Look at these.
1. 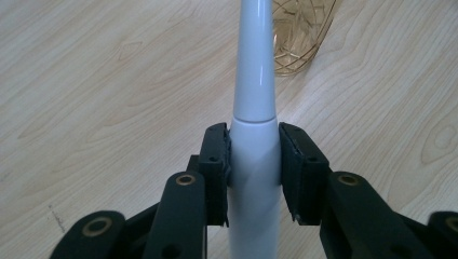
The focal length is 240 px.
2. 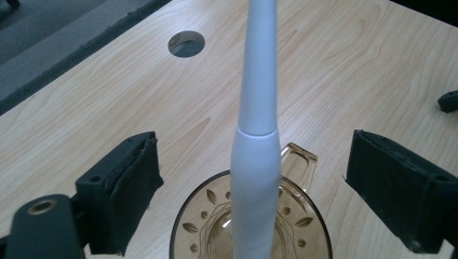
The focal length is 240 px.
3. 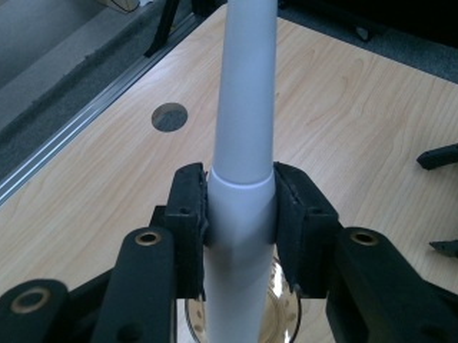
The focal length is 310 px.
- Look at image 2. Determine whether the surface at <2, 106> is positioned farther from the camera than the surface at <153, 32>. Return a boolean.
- True
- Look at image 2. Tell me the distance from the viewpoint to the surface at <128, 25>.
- About 1200 mm from the camera.
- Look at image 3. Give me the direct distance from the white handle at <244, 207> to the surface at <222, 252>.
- Estimated: 18 mm.
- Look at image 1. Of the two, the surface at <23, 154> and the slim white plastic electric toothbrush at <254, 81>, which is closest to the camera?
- The slim white plastic electric toothbrush at <254, 81> is closest.
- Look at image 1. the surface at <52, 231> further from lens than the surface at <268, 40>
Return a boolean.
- True
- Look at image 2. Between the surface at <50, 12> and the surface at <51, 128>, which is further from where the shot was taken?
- The surface at <50, 12>.
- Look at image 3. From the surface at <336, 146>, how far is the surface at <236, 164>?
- Just about 317 mm.
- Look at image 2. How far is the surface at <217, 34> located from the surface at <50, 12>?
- They're about 1422 mm apart.
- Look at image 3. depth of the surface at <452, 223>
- Its depth is about 329 mm.
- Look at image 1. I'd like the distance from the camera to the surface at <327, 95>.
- It's roughly 221 mm from the lens.
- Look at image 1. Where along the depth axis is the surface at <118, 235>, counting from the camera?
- 56 mm from the camera.
